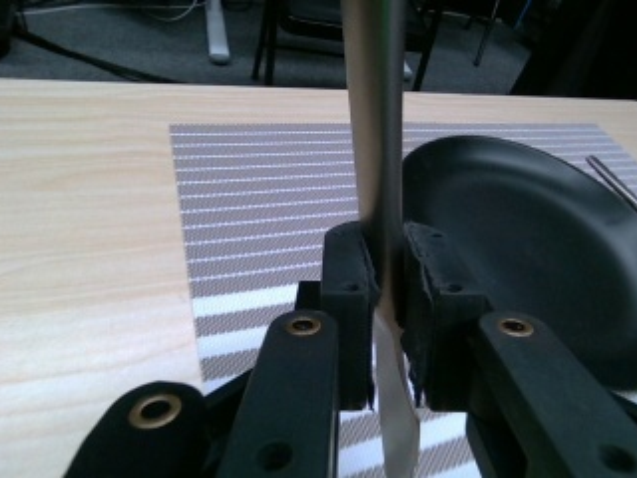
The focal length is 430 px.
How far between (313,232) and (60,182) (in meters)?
0.15

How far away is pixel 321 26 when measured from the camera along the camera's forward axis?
1.04 m

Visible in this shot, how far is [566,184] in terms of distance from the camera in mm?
331

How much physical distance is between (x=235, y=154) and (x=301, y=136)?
0.06 meters

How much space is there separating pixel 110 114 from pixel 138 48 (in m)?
1.48

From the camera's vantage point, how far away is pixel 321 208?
0.964ft

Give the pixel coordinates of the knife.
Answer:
(379,130)

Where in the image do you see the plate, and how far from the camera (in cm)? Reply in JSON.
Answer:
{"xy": [566, 247], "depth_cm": 29.9}

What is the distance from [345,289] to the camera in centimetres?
7.8

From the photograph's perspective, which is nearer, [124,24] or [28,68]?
[28,68]

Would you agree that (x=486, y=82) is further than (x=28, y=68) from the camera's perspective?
Yes

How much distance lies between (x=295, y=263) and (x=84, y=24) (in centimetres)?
178.2

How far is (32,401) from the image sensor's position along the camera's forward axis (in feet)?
0.61

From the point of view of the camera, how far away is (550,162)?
13.29 inches

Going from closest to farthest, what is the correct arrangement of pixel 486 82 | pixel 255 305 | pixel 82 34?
pixel 255 305 → pixel 82 34 → pixel 486 82

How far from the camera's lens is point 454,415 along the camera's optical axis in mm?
212

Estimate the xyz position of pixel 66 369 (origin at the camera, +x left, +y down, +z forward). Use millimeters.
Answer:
(111, 58, 197)

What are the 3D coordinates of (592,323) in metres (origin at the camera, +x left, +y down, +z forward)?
(-0.171, 0.053, 0.258)

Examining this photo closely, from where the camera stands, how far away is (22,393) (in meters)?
0.19
